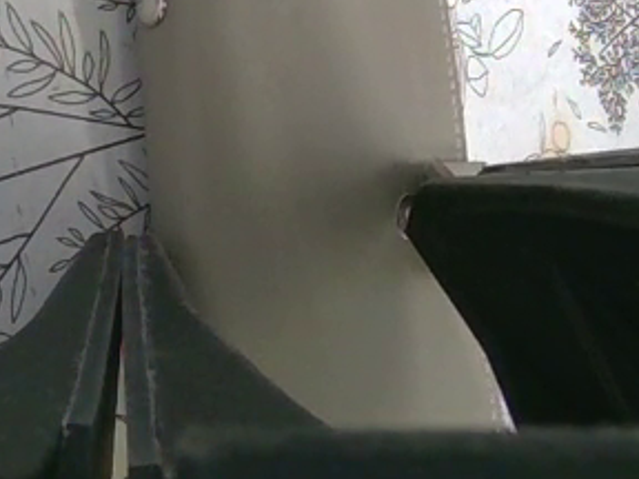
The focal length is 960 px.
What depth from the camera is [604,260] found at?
0.420 feet

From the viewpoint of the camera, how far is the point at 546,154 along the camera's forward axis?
0.25m

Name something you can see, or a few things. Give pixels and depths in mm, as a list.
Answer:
- card holder [302, 147]: 160 mm

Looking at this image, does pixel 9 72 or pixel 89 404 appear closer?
pixel 89 404

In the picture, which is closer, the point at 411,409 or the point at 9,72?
the point at 9,72

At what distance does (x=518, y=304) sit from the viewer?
0.15 meters

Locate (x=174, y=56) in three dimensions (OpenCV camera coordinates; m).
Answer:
(-0.023, -0.029, 0.148)

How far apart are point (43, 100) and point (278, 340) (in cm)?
5.4

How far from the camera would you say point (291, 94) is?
159 mm

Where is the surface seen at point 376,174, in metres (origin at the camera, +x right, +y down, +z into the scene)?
(0.009, -0.012, 0.172)

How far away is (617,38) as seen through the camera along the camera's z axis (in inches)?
11.30

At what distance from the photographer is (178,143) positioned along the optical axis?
15.0 cm

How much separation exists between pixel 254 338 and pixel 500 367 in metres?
0.04

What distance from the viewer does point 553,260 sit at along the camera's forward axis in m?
0.14

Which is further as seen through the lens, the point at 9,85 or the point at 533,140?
the point at 533,140

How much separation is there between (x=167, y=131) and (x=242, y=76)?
0.59 inches

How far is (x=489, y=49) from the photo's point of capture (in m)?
0.24

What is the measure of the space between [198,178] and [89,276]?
34mm
